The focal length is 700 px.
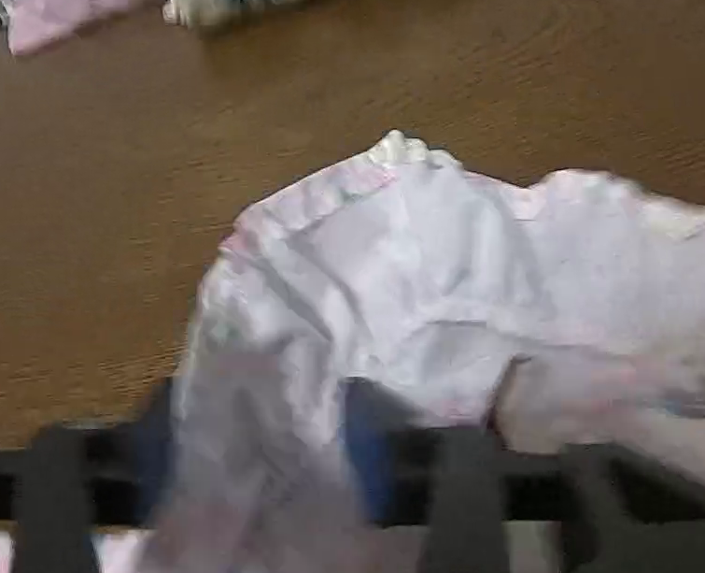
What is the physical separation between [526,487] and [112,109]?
1.099ft

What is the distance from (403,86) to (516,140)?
0.067 m

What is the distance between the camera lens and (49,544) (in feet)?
0.209

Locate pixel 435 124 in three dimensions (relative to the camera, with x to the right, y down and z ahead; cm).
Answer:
(3.3, -6.2, 26.7)

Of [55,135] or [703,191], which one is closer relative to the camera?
[703,191]

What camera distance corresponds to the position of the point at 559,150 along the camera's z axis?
0.238m

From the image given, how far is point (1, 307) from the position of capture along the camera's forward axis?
262mm

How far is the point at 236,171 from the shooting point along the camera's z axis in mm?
281

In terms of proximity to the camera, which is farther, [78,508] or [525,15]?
[525,15]

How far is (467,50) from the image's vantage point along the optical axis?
300 mm

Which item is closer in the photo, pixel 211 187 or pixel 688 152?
pixel 688 152

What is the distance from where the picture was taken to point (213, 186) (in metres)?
0.278

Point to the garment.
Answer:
(450, 275)

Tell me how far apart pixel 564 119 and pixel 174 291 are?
0.157 m

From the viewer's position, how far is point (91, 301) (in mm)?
249

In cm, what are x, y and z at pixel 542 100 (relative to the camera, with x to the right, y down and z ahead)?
(7.5, -7.1, 26.0)

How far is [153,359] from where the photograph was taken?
0.220 metres

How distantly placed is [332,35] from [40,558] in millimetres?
324
